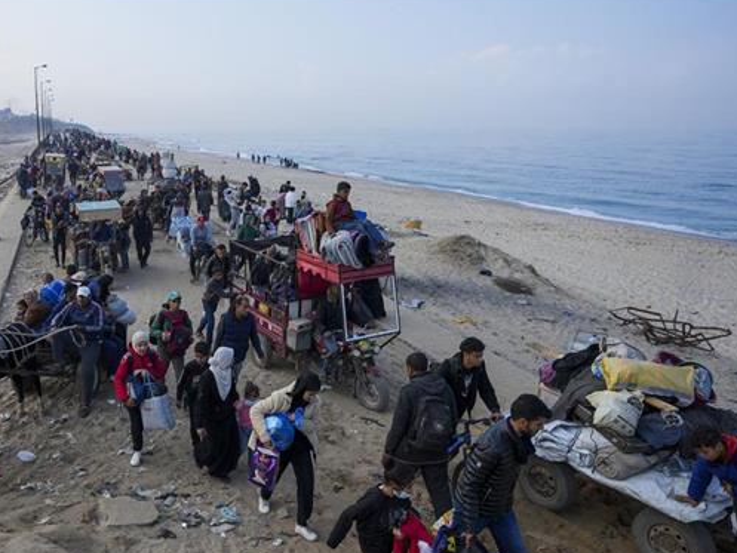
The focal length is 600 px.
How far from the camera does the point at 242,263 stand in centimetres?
1034

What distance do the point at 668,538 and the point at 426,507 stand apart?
2.07 metres

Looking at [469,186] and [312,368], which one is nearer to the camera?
[312,368]

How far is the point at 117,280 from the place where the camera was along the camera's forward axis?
13.8m

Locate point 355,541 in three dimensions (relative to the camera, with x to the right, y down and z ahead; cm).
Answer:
(-12, 241, 539)

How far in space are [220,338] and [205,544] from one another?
2.81 m

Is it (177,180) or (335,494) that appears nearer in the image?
(335,494)

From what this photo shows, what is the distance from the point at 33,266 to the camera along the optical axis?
586 inches

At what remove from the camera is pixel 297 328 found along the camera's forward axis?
8.32 m

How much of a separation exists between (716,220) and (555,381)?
39.8m

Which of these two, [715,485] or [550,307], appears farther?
[550,307]

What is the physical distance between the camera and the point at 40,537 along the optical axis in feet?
15.3

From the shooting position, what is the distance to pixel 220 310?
474 inches

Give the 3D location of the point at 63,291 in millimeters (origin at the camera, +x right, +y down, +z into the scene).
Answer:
(-4564, 213, 8561)

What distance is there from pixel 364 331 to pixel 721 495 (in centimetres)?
448

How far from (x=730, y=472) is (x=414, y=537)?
258 cm

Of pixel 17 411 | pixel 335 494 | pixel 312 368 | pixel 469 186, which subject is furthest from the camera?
pixel 469 186

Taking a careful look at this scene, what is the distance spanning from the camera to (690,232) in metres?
36.5

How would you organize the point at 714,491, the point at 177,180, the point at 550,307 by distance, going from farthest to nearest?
1. the point at 177,180
2. the point at 550,307
3. the point at 714,491

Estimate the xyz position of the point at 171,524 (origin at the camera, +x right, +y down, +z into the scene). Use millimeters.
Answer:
(-1864, 2346, 5424)

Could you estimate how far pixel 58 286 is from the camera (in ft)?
28.1

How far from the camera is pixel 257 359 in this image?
30.4ft

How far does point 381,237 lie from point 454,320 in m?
5.15
